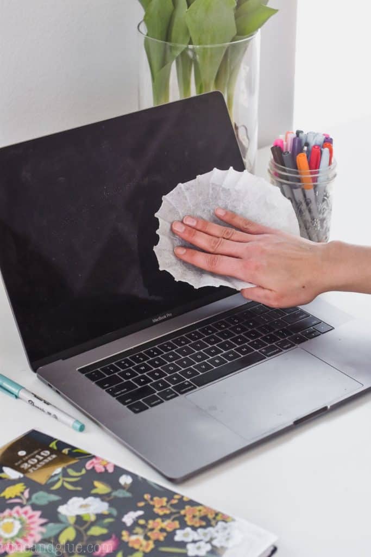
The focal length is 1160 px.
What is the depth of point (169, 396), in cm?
118.1
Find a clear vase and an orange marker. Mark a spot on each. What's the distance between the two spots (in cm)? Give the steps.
Clear vase: at (206, 77), depth ~ 145.6 cm
Orange marker: at (304, 171), depth ~ 144.6 cm
Difference across the image ~ 17.1 cm
Depth difference = 145.6 - 144.6 = 1.0 cm
Straight-line distance = sqrt(difference across the image**2 + depth difference**2) = sqrt(17.1**2 + 1.0**2) = 17.1 cm
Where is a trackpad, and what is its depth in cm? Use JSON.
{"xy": [274, 393], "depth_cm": 118.7}
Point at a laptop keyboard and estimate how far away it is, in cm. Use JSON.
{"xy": [201, 353], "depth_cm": 125.0}
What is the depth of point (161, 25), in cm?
144.8
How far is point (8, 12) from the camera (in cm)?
140.4
